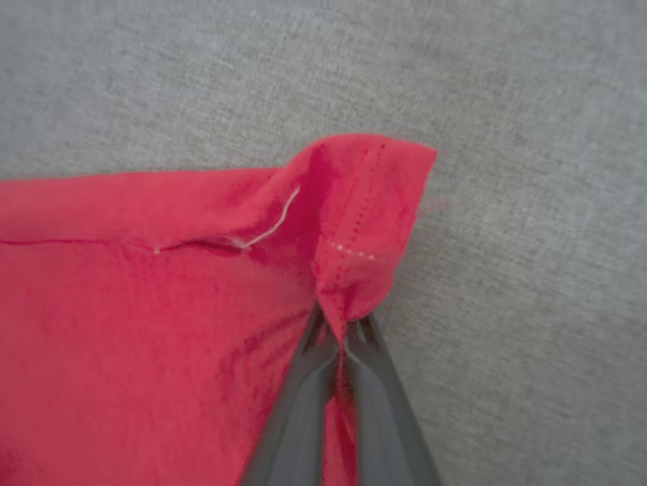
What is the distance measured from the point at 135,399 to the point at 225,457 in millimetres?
35

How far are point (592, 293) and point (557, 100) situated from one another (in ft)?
0.218

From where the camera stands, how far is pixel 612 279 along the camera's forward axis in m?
0.103

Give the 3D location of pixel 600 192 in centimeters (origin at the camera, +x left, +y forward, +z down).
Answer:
(-9.2, 10.7, -1.7)

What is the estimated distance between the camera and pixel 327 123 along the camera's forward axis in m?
0.116

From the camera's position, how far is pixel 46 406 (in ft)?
0.362

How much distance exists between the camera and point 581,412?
0.099 metres

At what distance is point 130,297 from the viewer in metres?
0.113

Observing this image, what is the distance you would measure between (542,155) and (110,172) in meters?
0.151

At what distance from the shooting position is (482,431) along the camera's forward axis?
0.333ft

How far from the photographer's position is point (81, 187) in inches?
4.55

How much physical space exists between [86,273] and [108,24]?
0.318ft

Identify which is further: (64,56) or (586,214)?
(64,56)

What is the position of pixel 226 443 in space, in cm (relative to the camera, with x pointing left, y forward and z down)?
(3.1, 10.6, 6.4)

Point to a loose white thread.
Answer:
[270, 227]

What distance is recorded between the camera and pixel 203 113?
119 millimetres
